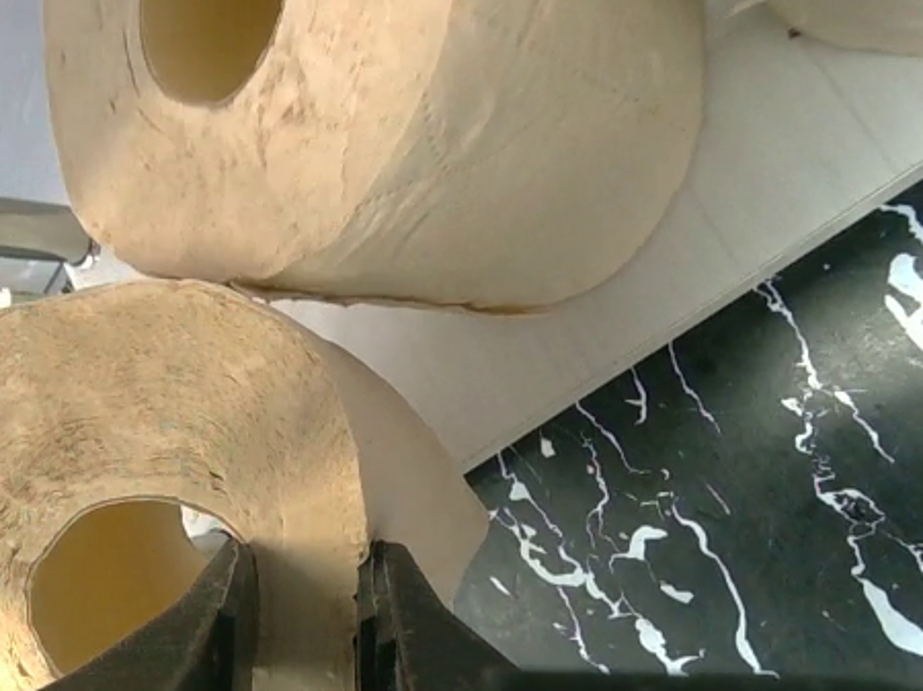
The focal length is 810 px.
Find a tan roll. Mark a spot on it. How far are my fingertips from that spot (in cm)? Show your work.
Where the fingertips would meet: at (314, 557), depth ≈ 14.9 cm
Tan roll: at (442, 136), depth ≈ 12.5 cm
Forward = object depth − fingertip depth = 12.5 − 14.9 = -2.4 cm
Right of the fingertips ≈ 2.1 cm
Down from the fingertips ≈ -6.8 cm
Distance = √(forward² + right² + down²) = √((-2.4)² + 2.1² + (-6.8)²) = 7.5 cm
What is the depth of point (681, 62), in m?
0.169
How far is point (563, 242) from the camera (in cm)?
17.6
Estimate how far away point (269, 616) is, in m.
0.138
